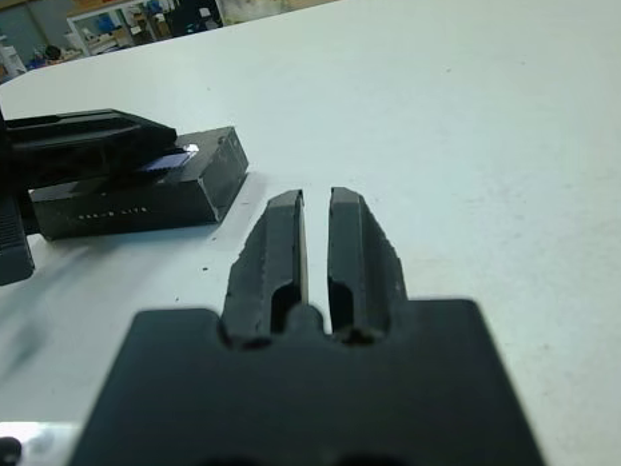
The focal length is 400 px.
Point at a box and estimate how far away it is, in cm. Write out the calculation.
Position in the image: (154, 195)
Edges: (35, 212), (246, 169)
Size in pixels = √((246 - 35)² + (212 - 169)²) = 215 px
Actual size ≈ 12.3 cm
Distance = focal length · actual size / size in pixels = 400 · 12.3 / 215 = 22.9 cm
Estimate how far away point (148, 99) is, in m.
0.444
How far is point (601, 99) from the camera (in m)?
0.221
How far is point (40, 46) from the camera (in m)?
4.194
